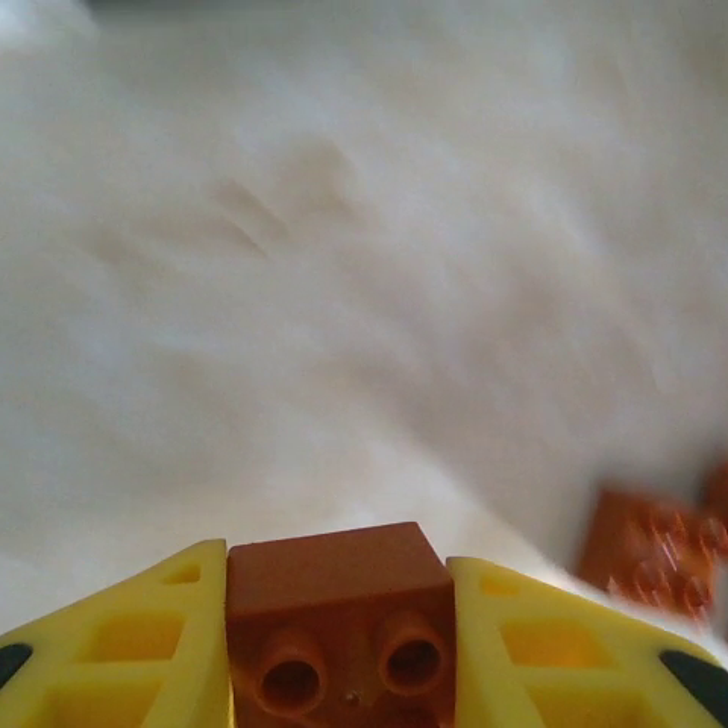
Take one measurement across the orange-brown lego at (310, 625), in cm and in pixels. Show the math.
Physical span ≈ 2.7 cm
Endpoints: (226, 625), (455, 625)
Apparent span = 455 - 226 = 229 px
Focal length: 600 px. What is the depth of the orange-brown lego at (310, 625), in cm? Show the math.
Depth = focal length · physical span / apparent span = 600 · 2.7 / 229 = 7.1 cm
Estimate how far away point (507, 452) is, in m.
0.178
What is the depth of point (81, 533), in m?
0.154
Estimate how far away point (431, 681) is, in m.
0.061
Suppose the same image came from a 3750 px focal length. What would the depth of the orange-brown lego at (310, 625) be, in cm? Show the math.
Depth = focal length · physical span / apparent span = 3750 · 2.7 / 229 = 44.2 cm
